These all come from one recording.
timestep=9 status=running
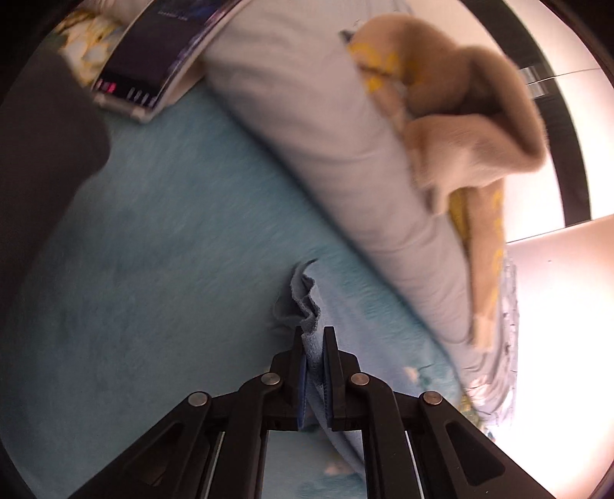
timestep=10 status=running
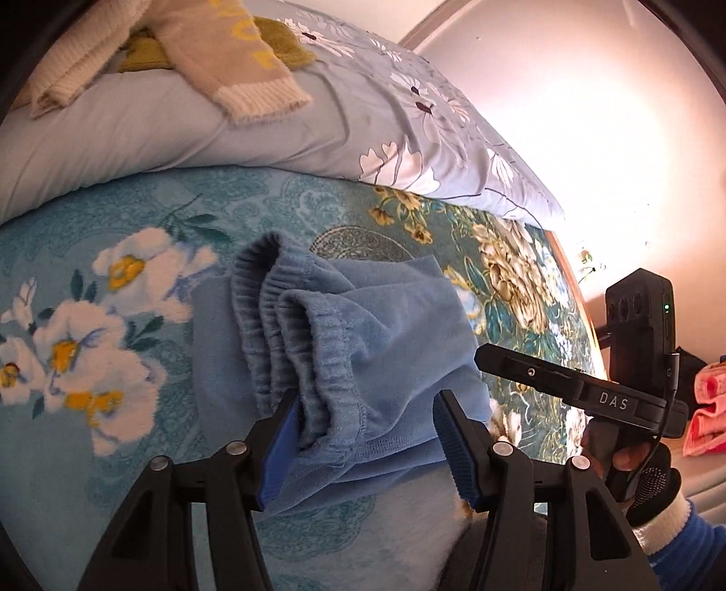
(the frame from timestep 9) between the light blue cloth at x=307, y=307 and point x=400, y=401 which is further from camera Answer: light blue cloth at x=307, y=307
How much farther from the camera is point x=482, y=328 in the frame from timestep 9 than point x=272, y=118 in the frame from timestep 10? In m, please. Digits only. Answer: 0.089
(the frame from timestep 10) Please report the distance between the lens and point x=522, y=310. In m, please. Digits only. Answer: 0.425
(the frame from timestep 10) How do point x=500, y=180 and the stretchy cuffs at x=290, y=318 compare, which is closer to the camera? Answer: stretchy cuffs at x=290, y=318
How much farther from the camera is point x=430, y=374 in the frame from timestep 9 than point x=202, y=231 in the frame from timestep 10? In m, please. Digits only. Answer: 0.096
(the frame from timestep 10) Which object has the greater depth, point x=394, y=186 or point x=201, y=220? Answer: point x=394, y=186
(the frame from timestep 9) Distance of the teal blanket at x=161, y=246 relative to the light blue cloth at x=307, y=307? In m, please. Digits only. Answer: 0.103
